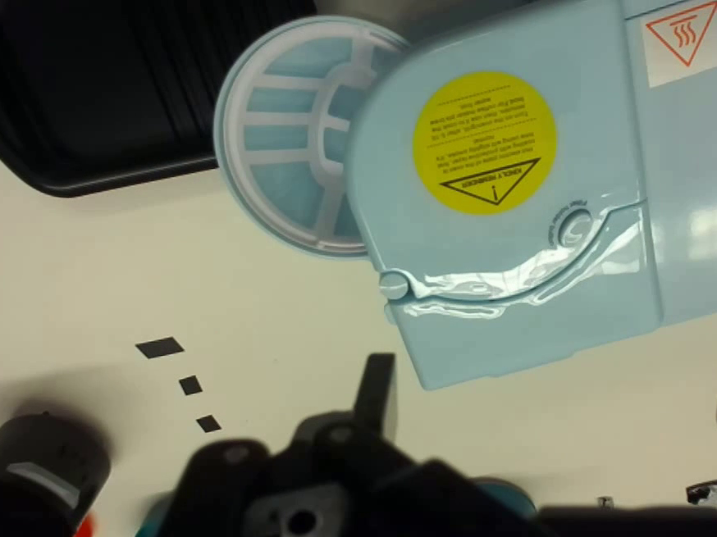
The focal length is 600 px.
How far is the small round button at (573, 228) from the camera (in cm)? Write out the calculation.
Physical size: about 2.0 cm
Edges: (560, 244), (588, 212)
Size in pixels = sqrt((588 - 560)^2 + (244 - 212)^2) = 43 px
Depth = focal length * physical size / size in pixels = 600 * 2.0 / 43 = 27.9 cm
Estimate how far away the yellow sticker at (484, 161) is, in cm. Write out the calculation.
Physical size: about 6.4 cm
Edges: (484, 72), (484, 214)
Size in pixels = 214 - 72 = 142 px
Depth = focal length * physical size / size in pixels = 600 * 6.4 / 142 = 27.0 cm
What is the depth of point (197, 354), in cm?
57.3
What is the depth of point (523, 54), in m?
0.254
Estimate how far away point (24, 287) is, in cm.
52.8
